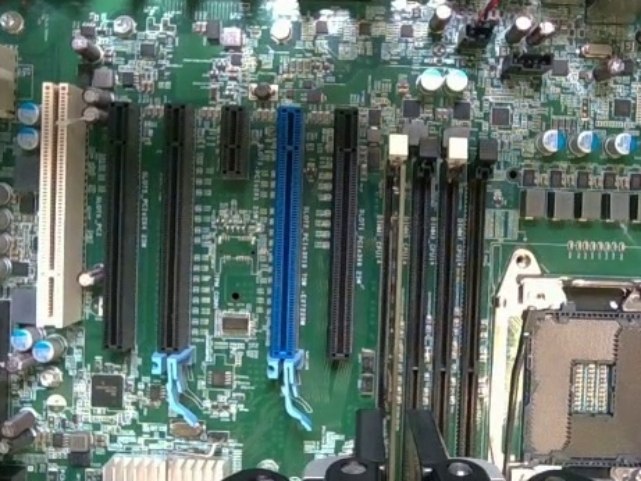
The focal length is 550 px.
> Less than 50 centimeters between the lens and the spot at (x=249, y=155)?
yes
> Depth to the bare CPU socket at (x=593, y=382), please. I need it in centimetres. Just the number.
20.3
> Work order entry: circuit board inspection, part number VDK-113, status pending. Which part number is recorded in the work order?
VDK-113
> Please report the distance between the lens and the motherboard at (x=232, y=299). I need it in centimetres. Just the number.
21.1
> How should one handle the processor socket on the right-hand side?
Avoid touching its contacts.
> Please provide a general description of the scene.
The photo shows a close view of a green computer circuit board populated with expansion slots, memory slots, capacitors and a processor socket. A gripper with dark fingers enters from the bottom edge, near the memory slots.
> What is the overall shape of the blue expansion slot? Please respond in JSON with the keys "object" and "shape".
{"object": "blue expansion slot", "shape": "long, narrow rectangle"}
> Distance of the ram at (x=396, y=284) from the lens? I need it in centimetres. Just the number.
20.5
